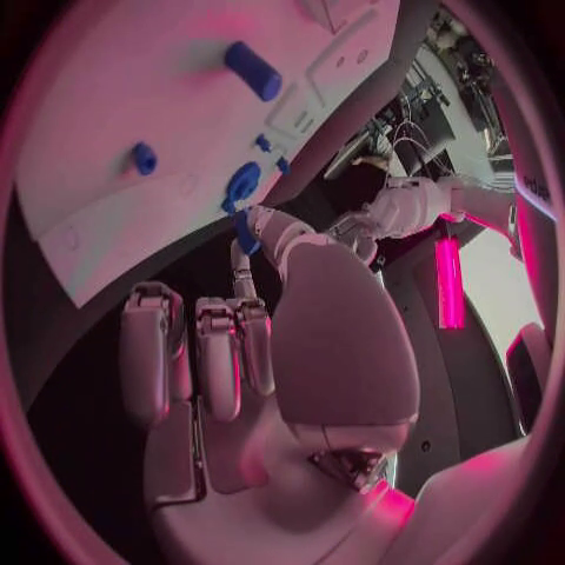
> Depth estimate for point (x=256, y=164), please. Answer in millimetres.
Roughly 210 mm from the viewpoint.
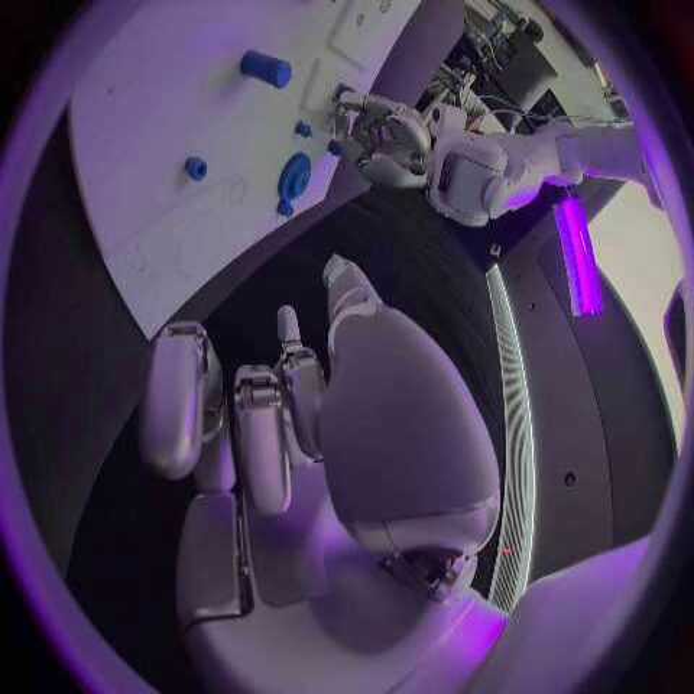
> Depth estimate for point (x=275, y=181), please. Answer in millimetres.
Roughly 217 mm from the viewpoint.
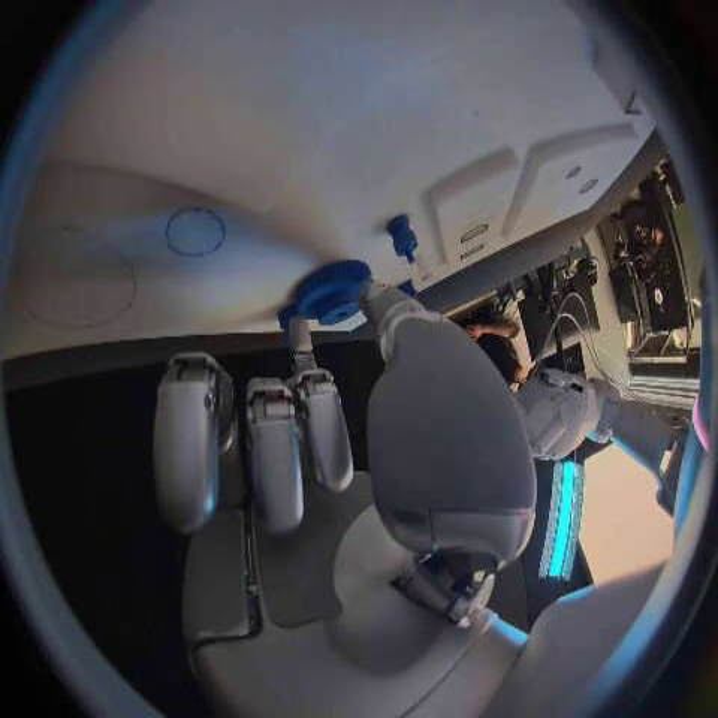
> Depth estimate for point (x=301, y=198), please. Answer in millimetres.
Roughly 70 mm from the viewpoint.
